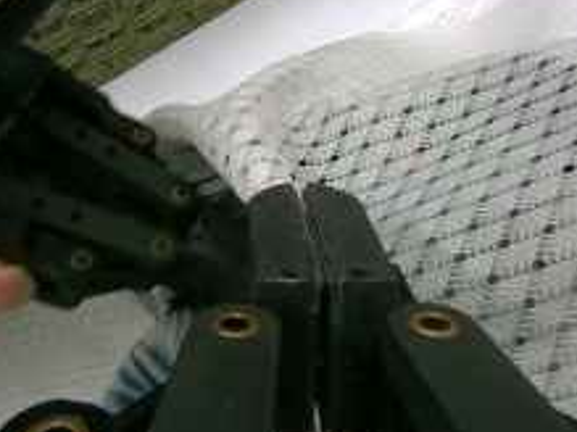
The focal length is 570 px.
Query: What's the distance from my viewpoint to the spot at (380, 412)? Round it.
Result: 8 cm
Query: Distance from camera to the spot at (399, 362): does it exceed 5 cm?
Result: yes
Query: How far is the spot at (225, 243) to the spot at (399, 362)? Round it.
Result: 10 cm
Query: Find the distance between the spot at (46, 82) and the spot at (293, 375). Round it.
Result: 12 cm
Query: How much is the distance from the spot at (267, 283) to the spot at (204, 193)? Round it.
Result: 9 cm
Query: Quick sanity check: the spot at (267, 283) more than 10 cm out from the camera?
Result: no
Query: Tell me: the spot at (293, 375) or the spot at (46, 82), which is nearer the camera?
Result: the spot at (293, 375)
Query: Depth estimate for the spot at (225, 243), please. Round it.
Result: 16 cm
